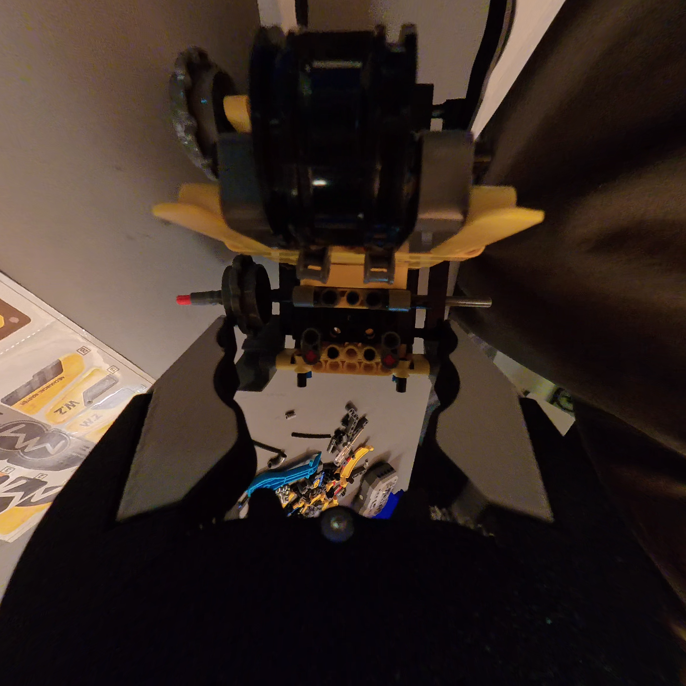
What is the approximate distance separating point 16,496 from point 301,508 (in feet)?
0.951

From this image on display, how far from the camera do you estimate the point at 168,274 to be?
0.165 m

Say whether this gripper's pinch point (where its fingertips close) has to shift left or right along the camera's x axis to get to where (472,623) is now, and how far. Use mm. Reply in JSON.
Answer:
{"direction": "right", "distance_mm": 18}

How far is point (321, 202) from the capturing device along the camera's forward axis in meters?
0.064

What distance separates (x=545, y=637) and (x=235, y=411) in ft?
0.244

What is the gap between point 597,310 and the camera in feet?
0.783

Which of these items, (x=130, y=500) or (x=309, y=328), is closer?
(x=130, y=500)

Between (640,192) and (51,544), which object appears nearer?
(51,544)

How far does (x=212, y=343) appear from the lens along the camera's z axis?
10.8 centimetres

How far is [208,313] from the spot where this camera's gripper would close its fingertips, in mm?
97

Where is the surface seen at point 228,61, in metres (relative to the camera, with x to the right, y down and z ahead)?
(-0.055, -0.135, 0.138)

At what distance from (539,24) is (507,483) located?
140 millimetres

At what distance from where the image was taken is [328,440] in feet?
1.179

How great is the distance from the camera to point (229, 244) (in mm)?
91

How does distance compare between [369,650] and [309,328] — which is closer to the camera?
[369,650]

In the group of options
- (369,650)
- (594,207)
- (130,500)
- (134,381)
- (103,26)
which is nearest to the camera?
(369,650)

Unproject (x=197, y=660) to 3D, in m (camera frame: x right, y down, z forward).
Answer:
(-0.019, 0.042, 0.038)

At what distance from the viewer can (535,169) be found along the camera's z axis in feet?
0.824

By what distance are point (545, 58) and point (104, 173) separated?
1.022 feet

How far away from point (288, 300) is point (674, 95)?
276mm

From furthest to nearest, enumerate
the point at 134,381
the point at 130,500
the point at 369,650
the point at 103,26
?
the point at 134,381, the point at 103,26, the point at 130,500, the point at 369,650

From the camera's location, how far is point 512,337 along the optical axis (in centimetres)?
30.8

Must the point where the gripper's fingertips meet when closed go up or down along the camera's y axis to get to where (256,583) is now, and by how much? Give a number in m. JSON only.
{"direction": "down", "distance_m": 0.052}

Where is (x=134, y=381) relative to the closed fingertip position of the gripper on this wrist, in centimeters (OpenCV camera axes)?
(-13.2, 3.9, 3.0)

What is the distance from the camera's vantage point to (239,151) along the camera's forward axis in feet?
0.210

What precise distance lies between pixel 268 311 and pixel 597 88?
287 millimetres

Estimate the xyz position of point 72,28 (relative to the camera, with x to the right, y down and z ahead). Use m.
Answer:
(-0.101, -0.117, 0.107)
